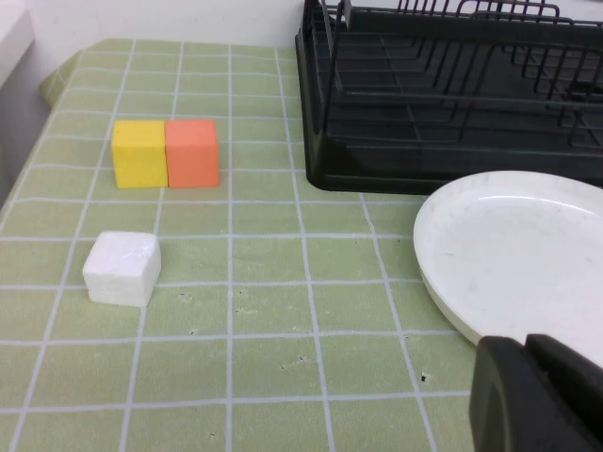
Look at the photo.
[request] At what distance from the camera does point [318, 391] appear? In m, please.
[reply] Around 0.296 meters.
[request] How far is point [16, 72] from point [523, 242]? In m, please.
[reply] Around 0.560 meters.
[request] So how far away from us is point [301, 114] in this picture? In m, please.
[reply] Around 0.523 meters.
